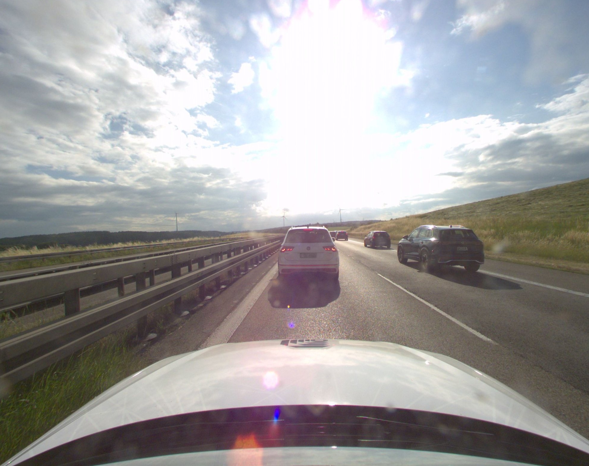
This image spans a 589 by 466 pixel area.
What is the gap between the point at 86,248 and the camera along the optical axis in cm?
2295

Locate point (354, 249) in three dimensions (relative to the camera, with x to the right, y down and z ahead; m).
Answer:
(4.55, 1.23, 21.65)

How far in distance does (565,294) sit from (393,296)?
3954 mm

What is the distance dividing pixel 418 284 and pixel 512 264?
7384 mm

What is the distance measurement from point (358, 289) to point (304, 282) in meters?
1.54

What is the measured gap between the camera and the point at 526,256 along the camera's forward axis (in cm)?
1516

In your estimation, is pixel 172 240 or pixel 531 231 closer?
pixel 531 231

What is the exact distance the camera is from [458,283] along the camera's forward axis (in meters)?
7.98

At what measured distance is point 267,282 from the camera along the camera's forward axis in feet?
27.8

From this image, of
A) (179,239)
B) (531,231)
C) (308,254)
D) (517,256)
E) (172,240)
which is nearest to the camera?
(308,254)

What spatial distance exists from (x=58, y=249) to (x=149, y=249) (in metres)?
10.3

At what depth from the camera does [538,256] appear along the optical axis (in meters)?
14.7

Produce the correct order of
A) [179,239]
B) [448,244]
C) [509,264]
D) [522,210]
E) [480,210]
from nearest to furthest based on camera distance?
[448,244] → [509,264] → [179,239] → [522,210] → [480,210]

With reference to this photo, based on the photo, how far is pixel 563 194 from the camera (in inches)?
1986

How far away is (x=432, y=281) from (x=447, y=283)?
1.56ft

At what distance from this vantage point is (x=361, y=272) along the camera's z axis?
1015cm

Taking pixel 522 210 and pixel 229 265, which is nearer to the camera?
pixel 229 265

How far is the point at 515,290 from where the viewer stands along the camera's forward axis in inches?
269

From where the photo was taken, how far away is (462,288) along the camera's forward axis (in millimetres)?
7185

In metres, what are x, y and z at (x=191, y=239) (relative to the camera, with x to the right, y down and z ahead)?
(-15.20, 0.99, 43.24)

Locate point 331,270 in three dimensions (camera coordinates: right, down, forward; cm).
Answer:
(102, 102, 798)

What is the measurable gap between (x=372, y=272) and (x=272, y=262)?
5.48m
